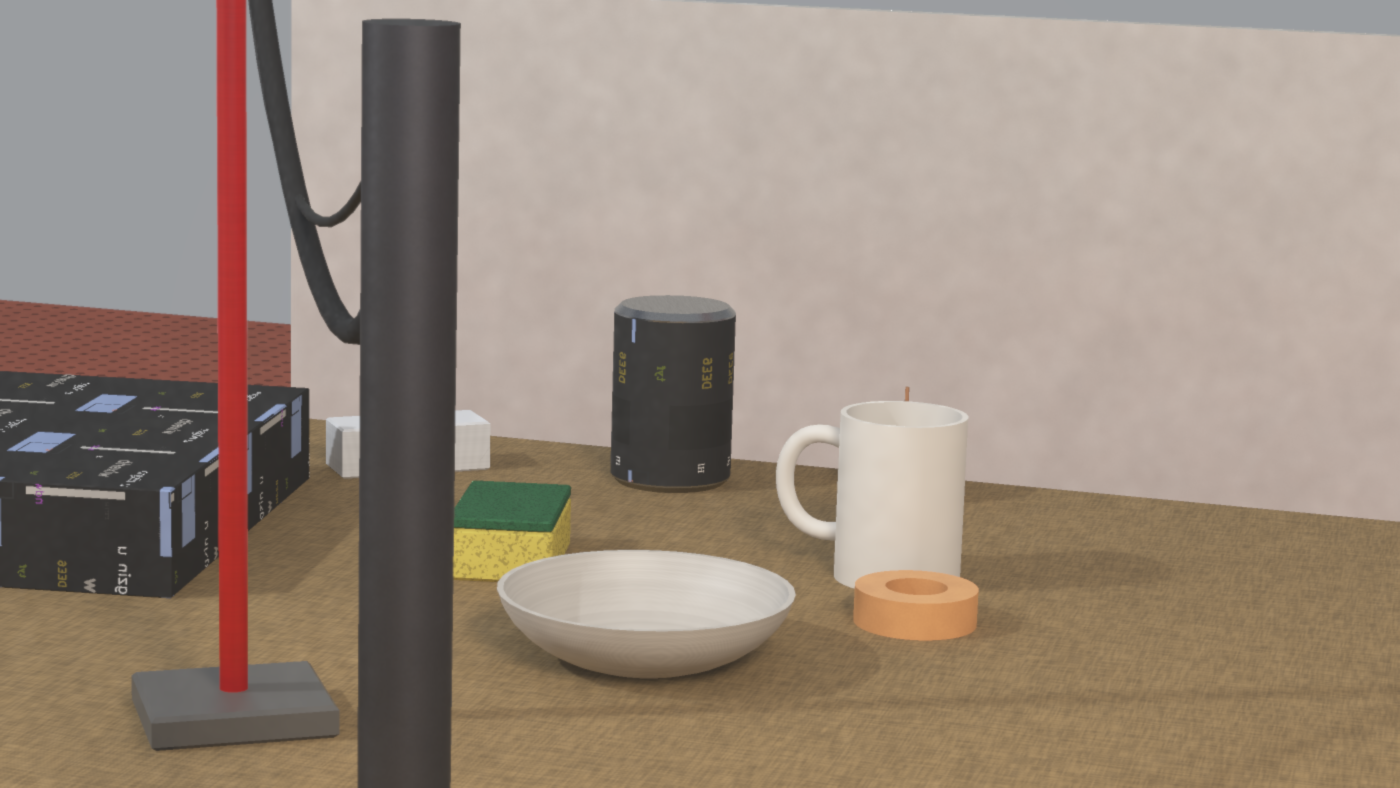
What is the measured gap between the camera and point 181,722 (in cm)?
116.4

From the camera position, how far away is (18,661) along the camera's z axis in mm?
1282

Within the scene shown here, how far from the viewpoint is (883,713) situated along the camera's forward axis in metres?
1.245

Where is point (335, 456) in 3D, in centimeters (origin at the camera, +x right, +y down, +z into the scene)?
(-22.3, 3.8, 166.9)

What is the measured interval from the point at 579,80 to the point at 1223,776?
1049mm

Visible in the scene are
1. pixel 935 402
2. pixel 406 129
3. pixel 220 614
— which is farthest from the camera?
pixel 935 402

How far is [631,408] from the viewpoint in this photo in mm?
1644

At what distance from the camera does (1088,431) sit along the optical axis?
202.9 cm

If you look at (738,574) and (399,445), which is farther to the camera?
(738,574)

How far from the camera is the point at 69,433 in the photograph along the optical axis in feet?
4.923

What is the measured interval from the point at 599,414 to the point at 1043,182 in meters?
0.395

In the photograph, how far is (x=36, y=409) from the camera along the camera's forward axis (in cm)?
155.8

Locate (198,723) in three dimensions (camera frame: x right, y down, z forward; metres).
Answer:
(-0.214, 0.141, 1.166)

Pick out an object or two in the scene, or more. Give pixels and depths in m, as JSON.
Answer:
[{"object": "can", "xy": [672, 393], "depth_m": 1.633}]

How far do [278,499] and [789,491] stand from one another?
0.311m

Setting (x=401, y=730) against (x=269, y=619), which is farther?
(x=269, y=619)

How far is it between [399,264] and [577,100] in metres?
1.289

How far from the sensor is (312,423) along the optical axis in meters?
1.809
